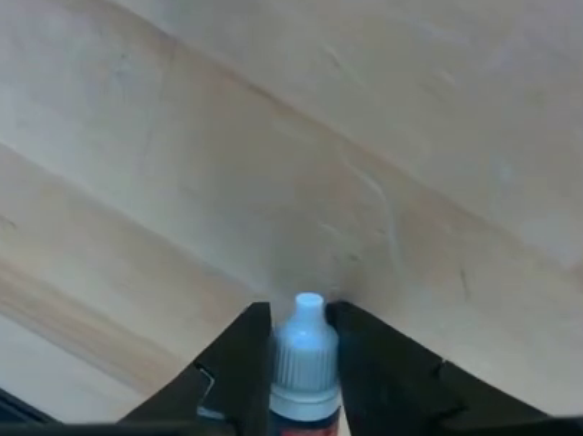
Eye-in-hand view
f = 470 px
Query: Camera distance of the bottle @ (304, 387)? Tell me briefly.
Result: Looks like 9.2 centimetres.
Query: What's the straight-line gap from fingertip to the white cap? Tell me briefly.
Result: 1.7 centimetres in a straight line.
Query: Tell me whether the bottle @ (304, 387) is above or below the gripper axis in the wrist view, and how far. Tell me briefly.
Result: Target offset 0.2 centimetres down.
